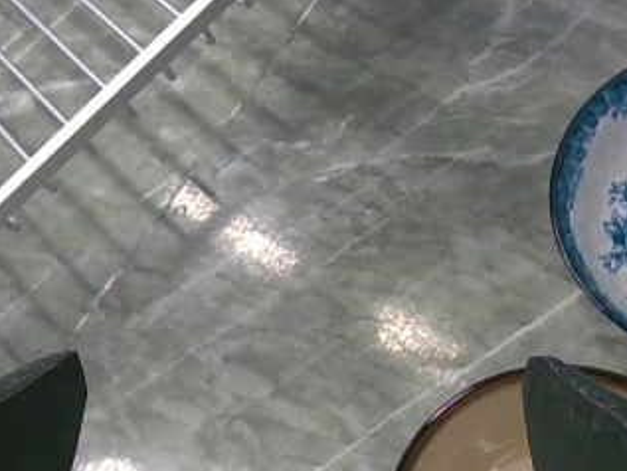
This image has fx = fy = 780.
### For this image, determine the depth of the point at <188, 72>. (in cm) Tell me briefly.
Depth: 40.3 centimeters.

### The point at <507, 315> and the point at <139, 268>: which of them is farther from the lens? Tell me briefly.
It's the point at <139, 268>.

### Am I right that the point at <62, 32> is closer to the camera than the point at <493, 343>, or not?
No.

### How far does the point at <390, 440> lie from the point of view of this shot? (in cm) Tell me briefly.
Somewhere near 31.2 centimeters.

